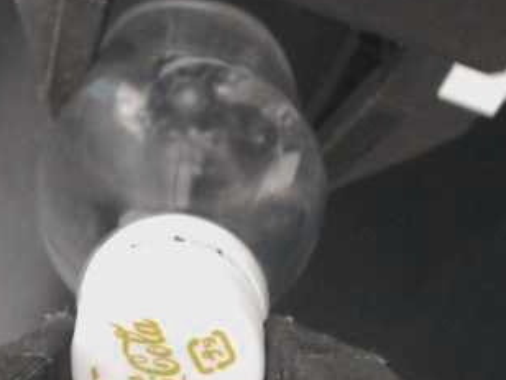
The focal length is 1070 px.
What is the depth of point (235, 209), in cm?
20.0
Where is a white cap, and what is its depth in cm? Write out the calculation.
Pixel: (170, 334)
Opposite edges: (73, 328), (264, 338)
Size in the image = sqrt((264 - 73)**2 + (338 - 328)**2) = 191 px
Physical size ~ 2.7 cm
Distance = focal length * physical size / size in the image = 1070 * 2.7 / 191 = 15.1 cm
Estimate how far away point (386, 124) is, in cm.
26.4
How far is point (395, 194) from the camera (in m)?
0.352
